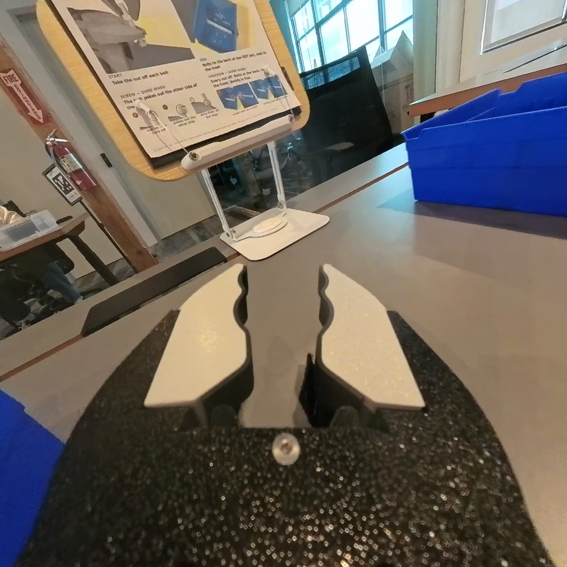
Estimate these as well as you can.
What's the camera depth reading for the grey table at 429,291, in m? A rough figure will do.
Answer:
Around 0.22 m.
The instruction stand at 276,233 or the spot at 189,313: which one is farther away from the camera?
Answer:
The instruction stand at 276,233.
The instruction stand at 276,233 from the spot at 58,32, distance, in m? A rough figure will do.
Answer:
Around 0.37 m.
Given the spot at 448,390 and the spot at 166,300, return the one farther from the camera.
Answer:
The spot at 166,300.
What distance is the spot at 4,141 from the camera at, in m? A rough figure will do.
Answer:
Around 2.46 m.
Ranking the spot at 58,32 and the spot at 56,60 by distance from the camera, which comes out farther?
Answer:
The spot at 56,60.
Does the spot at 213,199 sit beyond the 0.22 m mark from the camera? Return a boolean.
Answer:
True
